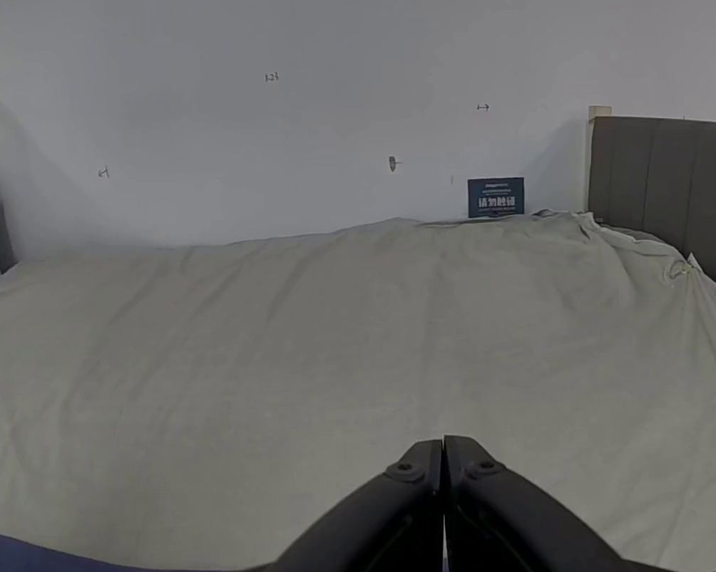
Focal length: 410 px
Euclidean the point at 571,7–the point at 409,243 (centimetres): 88.8
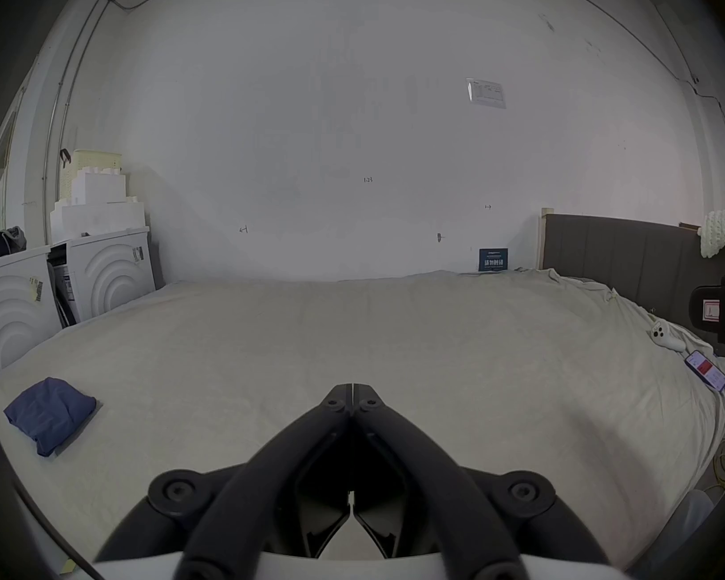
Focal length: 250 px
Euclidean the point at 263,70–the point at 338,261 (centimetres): 111.7
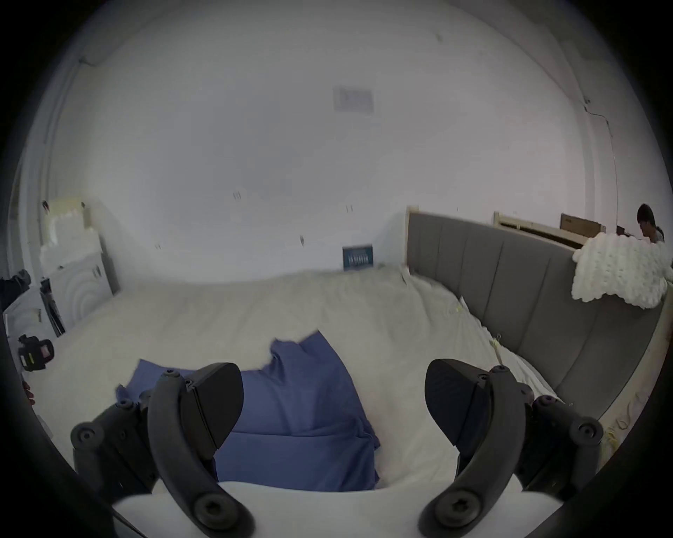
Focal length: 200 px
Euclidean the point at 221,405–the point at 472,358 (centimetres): 52.9
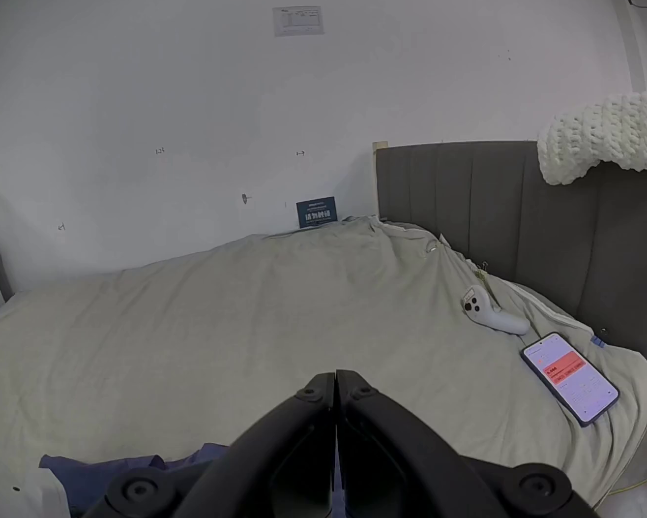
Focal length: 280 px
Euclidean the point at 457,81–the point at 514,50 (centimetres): 62.6
